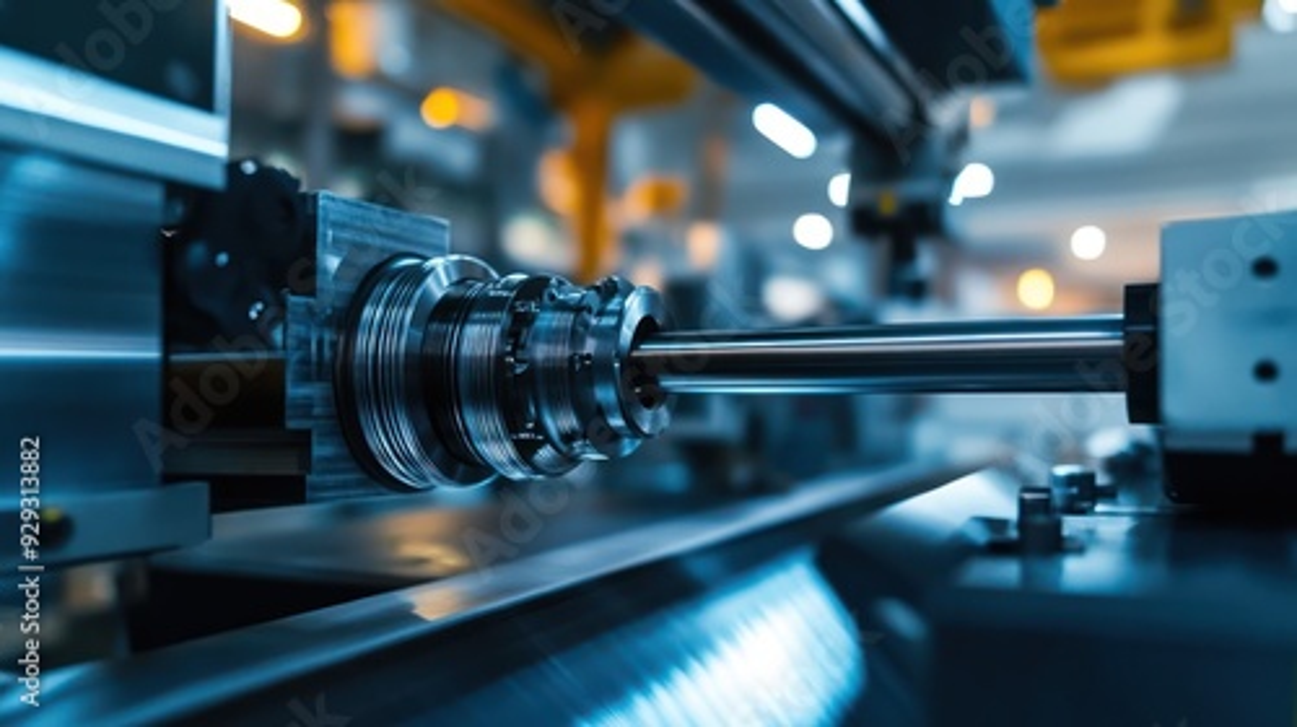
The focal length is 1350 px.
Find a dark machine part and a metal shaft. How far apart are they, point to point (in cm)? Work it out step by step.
Dark machine part: at (237, 260), depth ≈ 69.8 cm
Metal shaft: at (891, 359), depth ≈ 72.1 cm
Difference across the image ≈ 34.5 cm
Depth difference = 72.1 - 69.8 = 2.3 cm
Distance = √(difference across the image² + depth difference²) = √(34.5² + 2.3²) = 34.6 cm
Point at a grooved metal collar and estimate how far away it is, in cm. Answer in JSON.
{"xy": [491, 372], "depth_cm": 71.8}
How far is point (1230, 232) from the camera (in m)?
0.613
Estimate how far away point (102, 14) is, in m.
0.639
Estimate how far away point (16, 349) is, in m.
0.612
